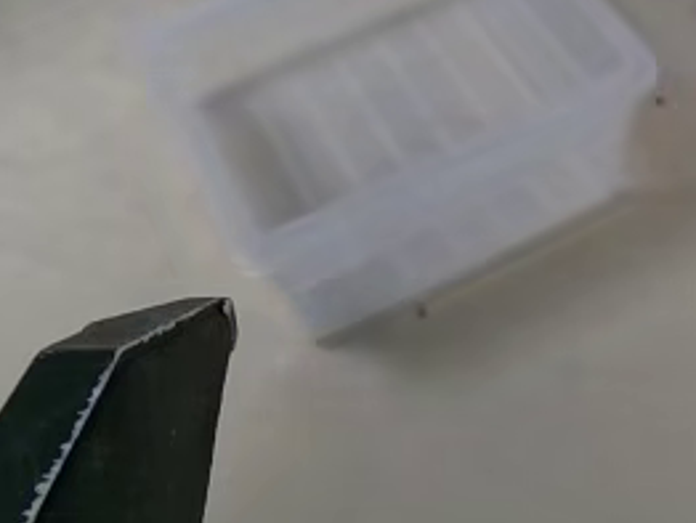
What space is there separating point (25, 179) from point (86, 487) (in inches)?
9.16

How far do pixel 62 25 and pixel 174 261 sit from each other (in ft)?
0.328

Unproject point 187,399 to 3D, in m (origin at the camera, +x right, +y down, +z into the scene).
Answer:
(-0.013, 0.012, 0.091)

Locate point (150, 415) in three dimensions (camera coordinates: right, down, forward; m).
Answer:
(-0.015, 0.011, 0.081)

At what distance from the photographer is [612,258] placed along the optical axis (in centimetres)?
24.0

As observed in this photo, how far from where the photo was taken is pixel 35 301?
0.265m

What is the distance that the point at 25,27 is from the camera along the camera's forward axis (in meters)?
0.324

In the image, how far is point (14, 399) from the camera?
74mm

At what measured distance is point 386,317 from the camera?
0.800 feet

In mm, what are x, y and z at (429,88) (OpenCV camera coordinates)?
(22, -46, 278)

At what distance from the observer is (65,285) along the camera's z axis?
26.6 centimetres

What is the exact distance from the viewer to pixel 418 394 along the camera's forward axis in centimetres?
23.0

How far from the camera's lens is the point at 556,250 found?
0.244 meters

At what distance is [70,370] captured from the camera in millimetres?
76
